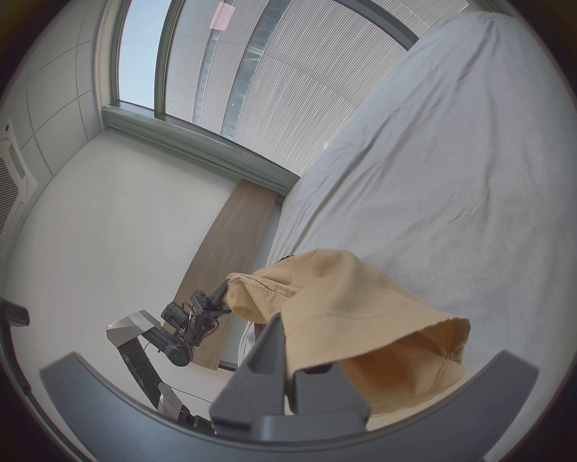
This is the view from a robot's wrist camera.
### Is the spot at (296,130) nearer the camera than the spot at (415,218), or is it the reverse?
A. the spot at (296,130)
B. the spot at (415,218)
B

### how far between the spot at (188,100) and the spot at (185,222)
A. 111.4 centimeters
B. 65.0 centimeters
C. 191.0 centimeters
A

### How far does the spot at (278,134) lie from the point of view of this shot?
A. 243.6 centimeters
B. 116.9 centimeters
B

